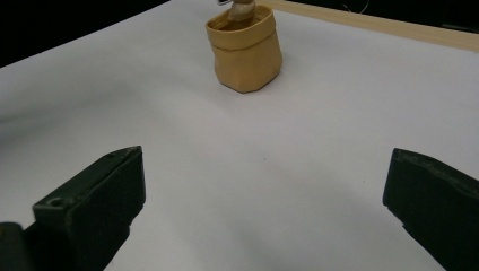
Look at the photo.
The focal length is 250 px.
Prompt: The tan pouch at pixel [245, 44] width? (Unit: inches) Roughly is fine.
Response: Approx. 3 in.

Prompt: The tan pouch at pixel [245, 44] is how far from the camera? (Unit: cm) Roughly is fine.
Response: Approx. 25 cm.

